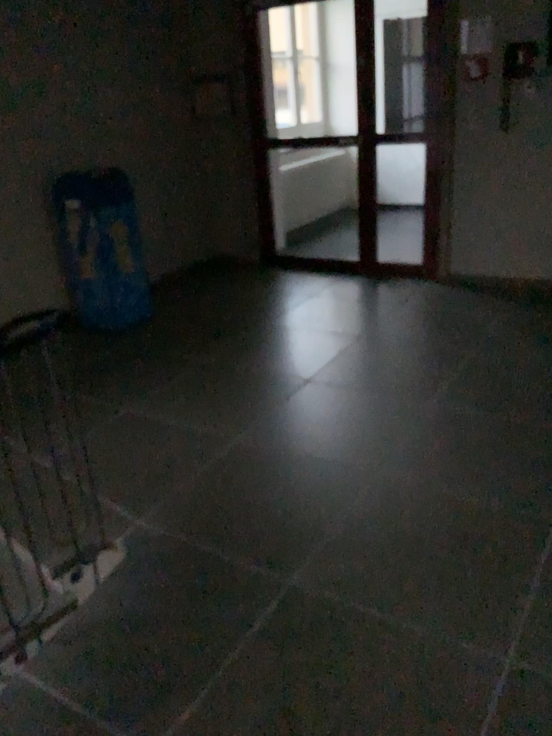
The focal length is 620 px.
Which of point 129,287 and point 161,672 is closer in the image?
point 161,672

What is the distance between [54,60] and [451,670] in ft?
14.2

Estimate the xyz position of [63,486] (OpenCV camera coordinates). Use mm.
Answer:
(-743, 442, 2189)

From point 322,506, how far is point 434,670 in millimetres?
804

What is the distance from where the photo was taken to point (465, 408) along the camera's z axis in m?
2.98

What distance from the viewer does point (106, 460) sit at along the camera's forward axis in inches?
112

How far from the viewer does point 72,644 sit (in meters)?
1.89

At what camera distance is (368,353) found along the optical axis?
367 centimetres

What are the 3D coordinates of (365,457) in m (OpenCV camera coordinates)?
(0.39, 0.42, 2.68)

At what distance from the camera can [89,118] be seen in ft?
14.9

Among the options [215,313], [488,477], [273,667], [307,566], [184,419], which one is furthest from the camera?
[215,313]

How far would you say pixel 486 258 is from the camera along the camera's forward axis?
4656mm

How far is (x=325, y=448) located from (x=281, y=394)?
60cm

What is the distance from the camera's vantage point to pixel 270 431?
2.95 metres

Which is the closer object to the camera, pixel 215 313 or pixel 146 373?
pixel 146 373

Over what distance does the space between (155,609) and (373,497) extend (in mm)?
919

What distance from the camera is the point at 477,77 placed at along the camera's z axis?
426 centimetres

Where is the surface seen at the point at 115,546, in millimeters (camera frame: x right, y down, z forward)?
(-595, 694, 2322)

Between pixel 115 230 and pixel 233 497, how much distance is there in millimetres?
2381

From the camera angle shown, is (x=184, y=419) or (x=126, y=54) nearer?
(x=184, y=419)

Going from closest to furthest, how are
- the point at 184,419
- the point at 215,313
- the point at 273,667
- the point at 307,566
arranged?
1. the point at 273,667
2. the point at 307,566
3. the point at 184,419
4. the point at 215,313

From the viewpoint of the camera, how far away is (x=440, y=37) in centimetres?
434

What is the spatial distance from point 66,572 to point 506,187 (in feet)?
12.4
